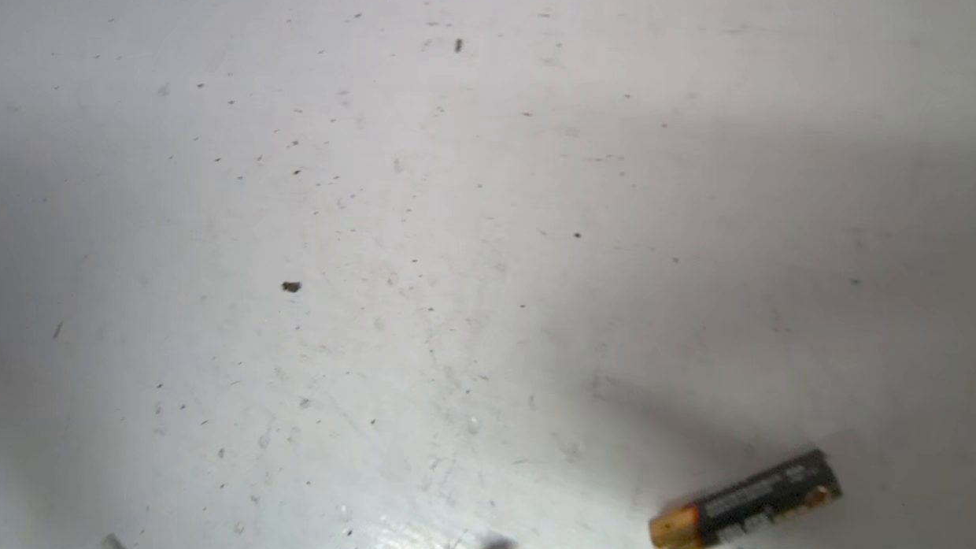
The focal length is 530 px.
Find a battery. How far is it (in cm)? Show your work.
Pixel: (793, 487)
Opposite edges: (652, 545), (832, 471)
Size in the image = √((832 − 652)² + (545 − 471)²) = 195 px
Physical size ≈ 4.4 cm
Depth = focal length × physical size ÷ size in the image = 530 × 4.4 ÷ 195 = 12.0 cm
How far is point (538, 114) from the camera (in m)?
0.152
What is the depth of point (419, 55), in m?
0.168
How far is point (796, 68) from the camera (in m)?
0.129
